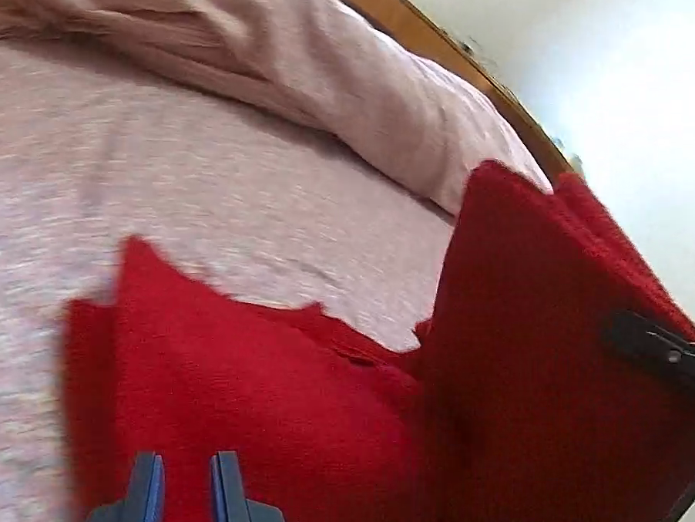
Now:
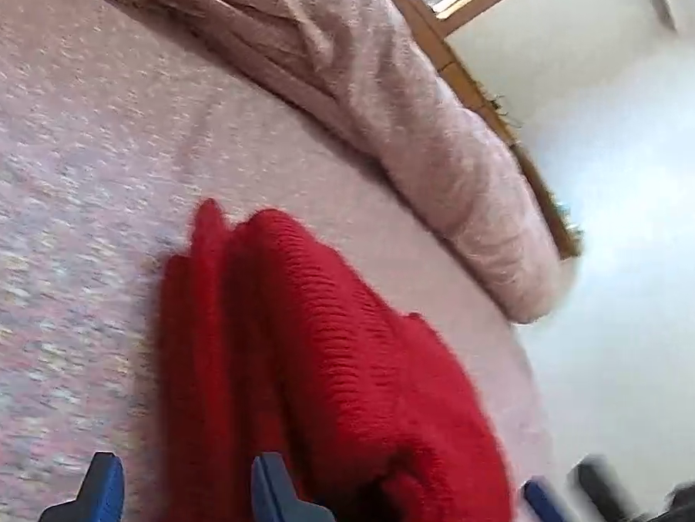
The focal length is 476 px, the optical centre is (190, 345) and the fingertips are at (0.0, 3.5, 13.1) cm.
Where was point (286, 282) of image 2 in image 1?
[161, 319]
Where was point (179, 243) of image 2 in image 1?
[81, 284]
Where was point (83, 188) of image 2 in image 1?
out of view
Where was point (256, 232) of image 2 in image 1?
[128, 266]
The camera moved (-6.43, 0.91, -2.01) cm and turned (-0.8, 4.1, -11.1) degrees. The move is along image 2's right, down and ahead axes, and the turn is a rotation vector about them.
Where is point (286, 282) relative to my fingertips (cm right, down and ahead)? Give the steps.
Same point in image 1: (161, 319)
Lens distortion: small
Without the rotation = (161, 319) rotated by (0.8, -4.1, 11.1) degrees = (133, 304)
Disparity in x = 133 − 286 = -153 px
Pixels from centre = 133 − 190 = -57 px
Depth = (focal length × move right − pixels from centre × move ahead) / disparity = (476 × (-6.43) − (-57) × (-2.01)) / (-153) = (-3060.68 − 114.57) / (-153) = -3175.25 / (-153) = 20.8 cm
Right of the camera = (x − centre x) × depth / focal length = (286 − 190) × 20.8 / 476 = 4.2 cm
Down from the camera = (y − centre y) × depth / focal length = (282 − 345) × 20.8 / 476 = -2.8 cm
From the fingertips = (right, down, depth) − fingertips = (4.2, -2.8, 20.8) − (0.0, 3.5, 13.1) = (4.2, -6.3, 7.7) cm
Between the fingers? no
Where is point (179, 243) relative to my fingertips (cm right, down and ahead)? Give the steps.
Same point in image 1: (81, 284)
Lens distortion: small
Without the rotation = (81, 284) rotated by (0.8, -4.1, 11.1) degrees = (59, 252)
Disparity in x = 59 − 179 = -120 px
Pixels from centre = 59 − 190 = -131 px
Depth = (focal length × move right − pixels from centre × move ahead) / disparity = (476 × (-6.43) − (-131) × (-2.01)) / (-120) = (-3060.68 − 263.31) / (-120) = -3323.99 / (-120) = 27.7 cm
Right of the camera ≈ -0.6 cm
Down from the camera ≈ -6.1 cm
From the fingertips = (right, down, depth) − fingertips = (-0.6, -6.1, 27.7) − (0.0, 3.5, 13.1) = (-0.6, -9.6, 14.6) cm
Between the fingers? no
